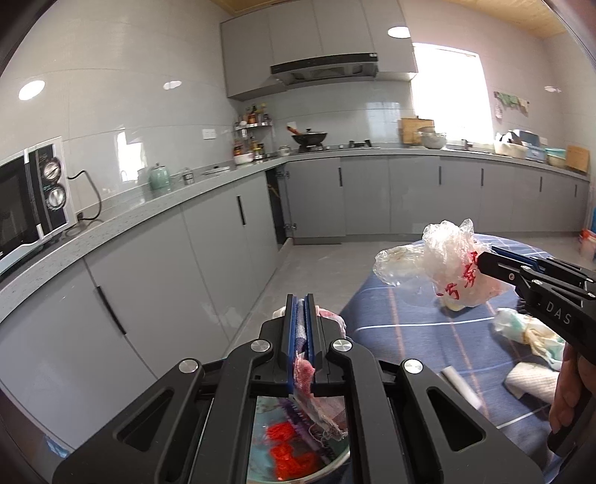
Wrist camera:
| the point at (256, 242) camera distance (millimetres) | 1282 |
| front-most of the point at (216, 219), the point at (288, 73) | point at (216, 219) |
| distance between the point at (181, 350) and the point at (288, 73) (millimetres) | 2107 |
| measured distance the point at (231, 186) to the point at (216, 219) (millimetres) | 194 |
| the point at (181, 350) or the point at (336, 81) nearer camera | point at (181, 350) |
